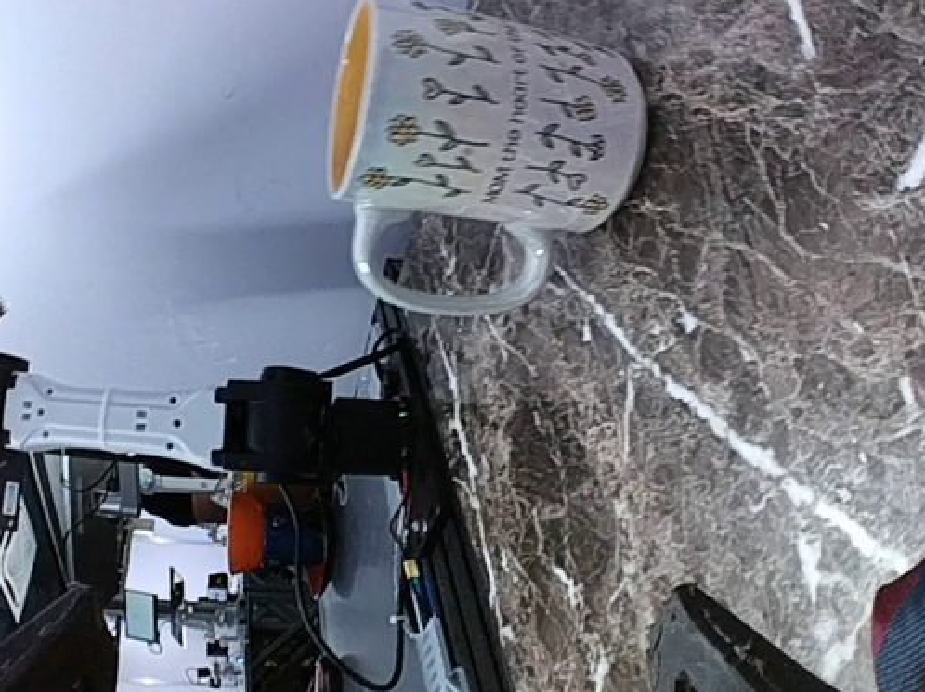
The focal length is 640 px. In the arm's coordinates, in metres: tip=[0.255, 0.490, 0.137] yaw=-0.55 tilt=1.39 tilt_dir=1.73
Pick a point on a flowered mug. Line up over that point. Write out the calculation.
Flowered mug: pixel (474, 115)
Where the gripper would land: (862, 557)
Error right in the picture ≈ -0.056 m
Error up in the picture ≈ 0.160 m
Picture right, in the arm's axes = (cos(yaw), sin(yaw)) = (cos(-0.55), sin(-0.55)) = (0.853, -0.523)
Picture up, in the arm's axes = (-sin(yaw), cos(yaw)) = (0.523, 0.853)
Move = error right × picture right + error up × picture up = -0.056 × (0.853, -0.523) + 0.160 × (0.523, 0.853) = (0.036, 0.166) m
New position = tip + move = (0.255, 0.490) + (0.036, 0.166) = (0.291, 0.656) m
Length of the move = √(0.036² + 0.166²) = 0.170 m
Lined up already (within 0.02 m)? 0.170 ≥ 0.02, so no
